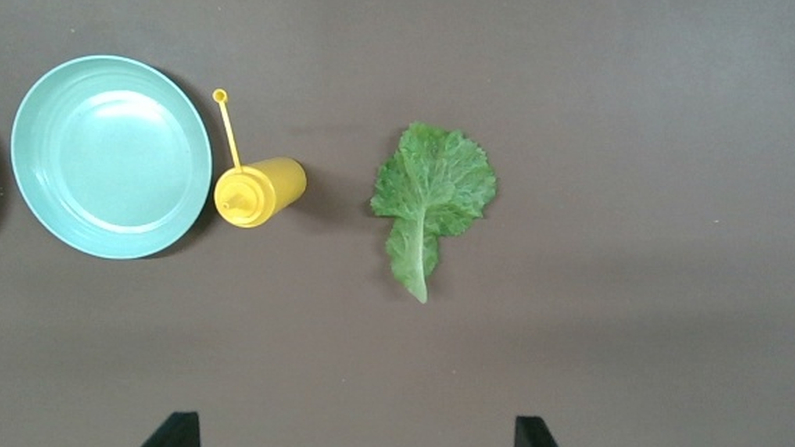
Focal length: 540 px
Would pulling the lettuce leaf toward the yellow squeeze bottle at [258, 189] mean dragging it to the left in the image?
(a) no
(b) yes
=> (b) yes
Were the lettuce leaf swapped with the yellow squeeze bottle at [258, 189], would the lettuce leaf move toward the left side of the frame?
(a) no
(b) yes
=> (b) yes
